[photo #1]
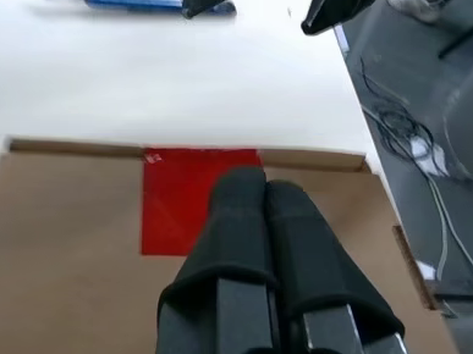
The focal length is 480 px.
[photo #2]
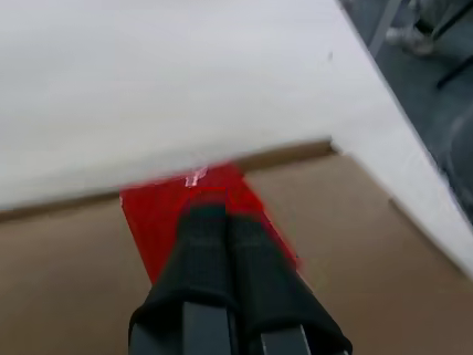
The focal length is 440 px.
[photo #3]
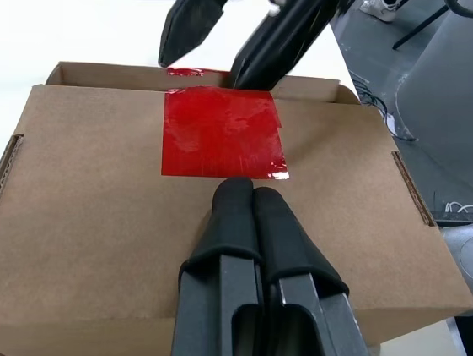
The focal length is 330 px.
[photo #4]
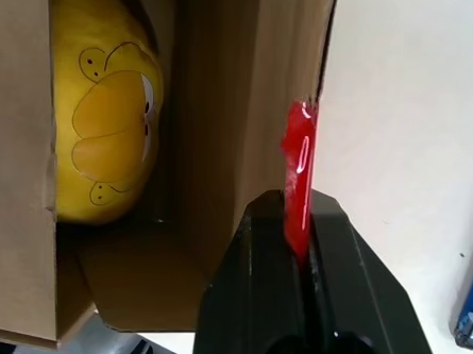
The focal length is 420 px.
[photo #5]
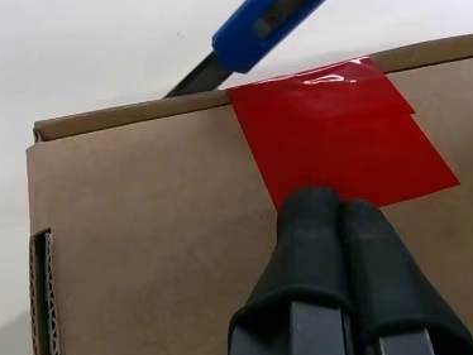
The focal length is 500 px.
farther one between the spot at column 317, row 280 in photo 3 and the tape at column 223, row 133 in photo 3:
The tape at column 223, row 133 in photo 3.
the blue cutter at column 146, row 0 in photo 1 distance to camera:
37.4 cm.
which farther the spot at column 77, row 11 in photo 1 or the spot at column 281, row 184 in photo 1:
The spot at column 77, row 11 in photo 1.
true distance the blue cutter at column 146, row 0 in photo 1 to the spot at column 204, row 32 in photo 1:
5.5 cm.
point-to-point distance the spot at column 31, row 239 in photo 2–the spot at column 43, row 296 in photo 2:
2.1 cm.
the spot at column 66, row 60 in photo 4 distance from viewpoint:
13.0 cm.
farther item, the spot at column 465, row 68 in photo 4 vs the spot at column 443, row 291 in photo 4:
The spot at column 443, row 291 in photo 4.
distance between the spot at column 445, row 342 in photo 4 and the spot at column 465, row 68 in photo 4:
14.1 cm.
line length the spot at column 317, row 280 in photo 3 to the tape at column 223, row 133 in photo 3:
8.0 cm.
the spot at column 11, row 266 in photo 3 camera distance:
8.6 cm.
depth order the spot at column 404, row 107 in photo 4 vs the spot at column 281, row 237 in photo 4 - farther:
The spot at column 404, row 107 in photo 4.
